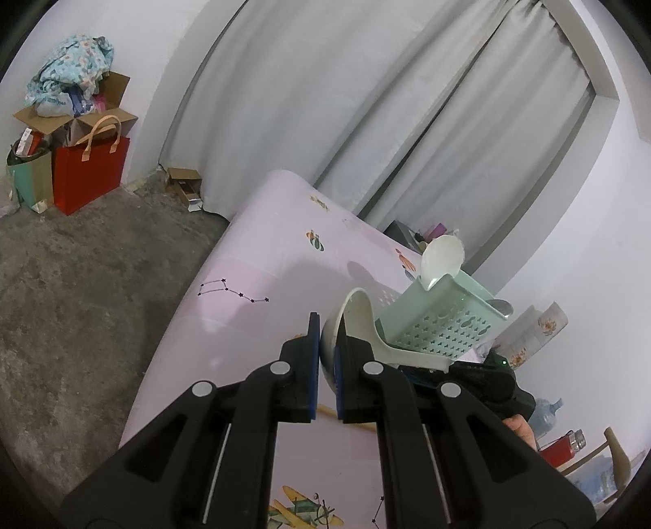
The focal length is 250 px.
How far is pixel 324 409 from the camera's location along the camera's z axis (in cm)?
19.8

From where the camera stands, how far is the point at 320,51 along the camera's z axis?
0.754 metres

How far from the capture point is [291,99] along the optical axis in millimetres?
864

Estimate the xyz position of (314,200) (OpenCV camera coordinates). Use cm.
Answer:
(-3.1, -14.3, 59.6)

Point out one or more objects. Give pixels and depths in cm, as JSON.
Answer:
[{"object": "pink table", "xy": [252, 261], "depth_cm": 29.8}, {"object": "white spoon", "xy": [442, 256], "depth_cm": 29.8}, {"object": "white bowl", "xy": [354, 322], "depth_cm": 15.1}, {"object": "green holder", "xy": [444, 322], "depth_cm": 28.3}]

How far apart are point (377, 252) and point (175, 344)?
0.500 m

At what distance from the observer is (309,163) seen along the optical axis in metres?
1.018

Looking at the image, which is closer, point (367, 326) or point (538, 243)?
point (367, 326)

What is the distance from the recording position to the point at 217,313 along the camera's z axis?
0.212 metres

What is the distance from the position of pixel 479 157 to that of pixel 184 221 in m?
1.596

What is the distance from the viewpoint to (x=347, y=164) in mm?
1018

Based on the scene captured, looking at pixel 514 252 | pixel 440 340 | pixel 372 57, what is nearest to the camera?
pixel 440 340

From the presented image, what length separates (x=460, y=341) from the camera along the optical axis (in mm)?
322

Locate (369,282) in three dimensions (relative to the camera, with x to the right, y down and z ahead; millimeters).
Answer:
(77, 43, 447)

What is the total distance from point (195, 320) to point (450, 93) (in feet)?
4.223

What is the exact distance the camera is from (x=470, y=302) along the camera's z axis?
0.877 feet

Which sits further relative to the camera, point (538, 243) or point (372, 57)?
point (538, 243)

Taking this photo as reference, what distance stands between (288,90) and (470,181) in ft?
3.731
